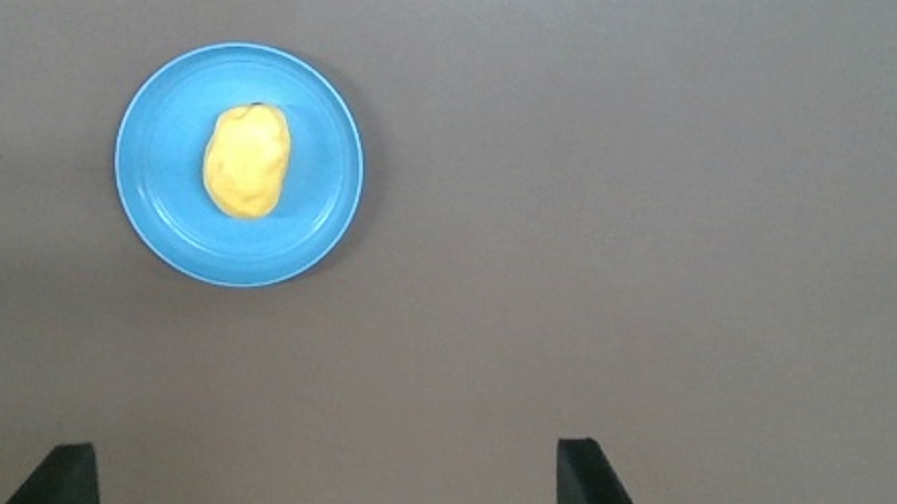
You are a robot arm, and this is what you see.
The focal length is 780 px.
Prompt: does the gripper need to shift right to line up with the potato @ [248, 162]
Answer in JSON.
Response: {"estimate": false}

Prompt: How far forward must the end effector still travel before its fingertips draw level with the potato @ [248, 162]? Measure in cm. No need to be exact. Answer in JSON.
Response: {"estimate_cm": 44}

